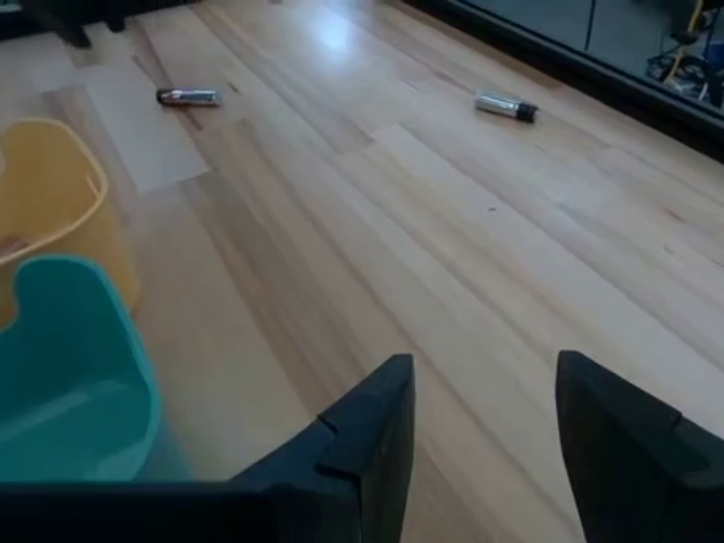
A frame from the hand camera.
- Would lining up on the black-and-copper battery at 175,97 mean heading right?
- No.
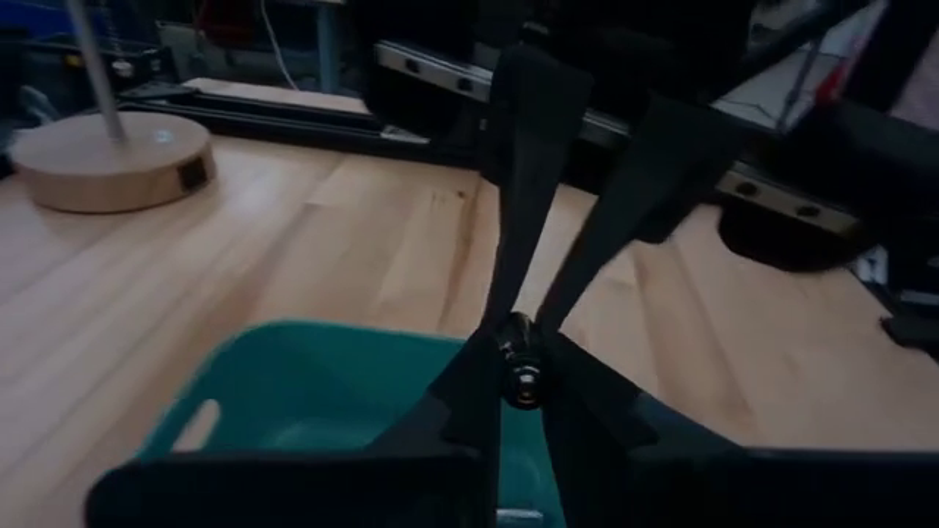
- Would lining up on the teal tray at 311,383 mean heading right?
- No.
